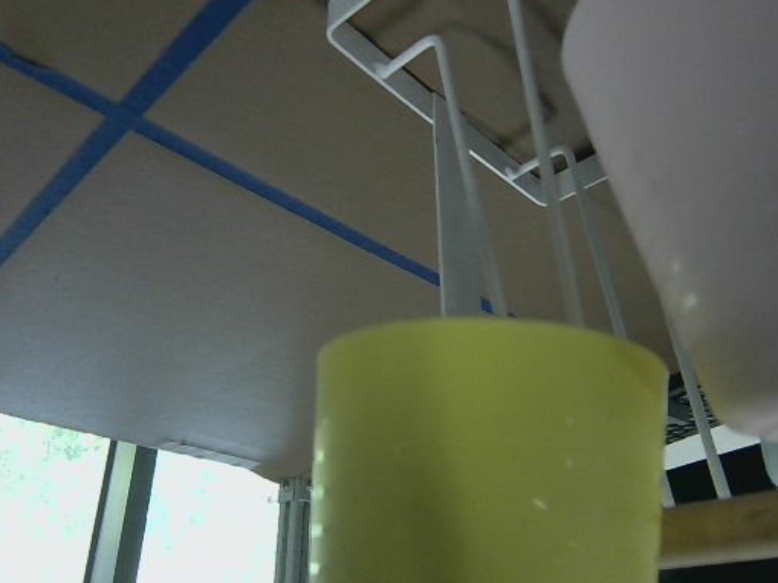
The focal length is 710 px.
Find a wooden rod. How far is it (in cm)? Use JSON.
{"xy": [774, 521], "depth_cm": 14.5}
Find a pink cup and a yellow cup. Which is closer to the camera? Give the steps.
Pink cup: pixel (743, 161), depth ≈ 10.8 cm
Yellow cup: pixel (482, 499), depth ≈ 8.3 cm
Depths: 8.3 < 10.8
Closer to the camera: yellow cup
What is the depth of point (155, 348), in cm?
47.0
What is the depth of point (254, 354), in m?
0.48
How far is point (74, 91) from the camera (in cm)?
26.7
